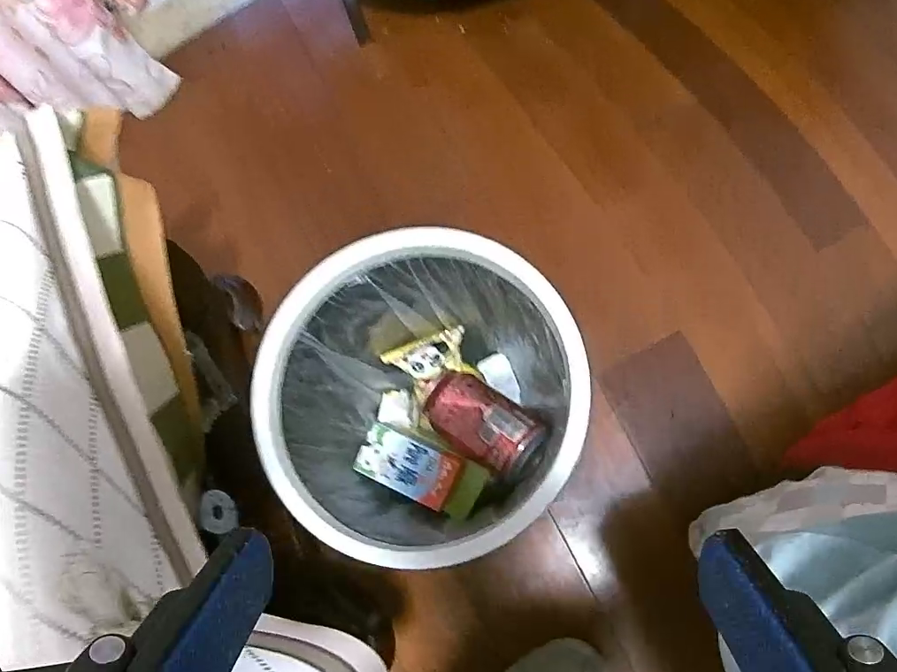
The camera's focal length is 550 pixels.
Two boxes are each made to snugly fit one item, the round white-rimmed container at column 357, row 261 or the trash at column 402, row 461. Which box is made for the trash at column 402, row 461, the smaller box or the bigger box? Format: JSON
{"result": "the smaller box"}
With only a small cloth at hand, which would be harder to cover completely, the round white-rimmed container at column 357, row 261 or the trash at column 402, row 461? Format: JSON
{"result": "the round white-rimmed container"}
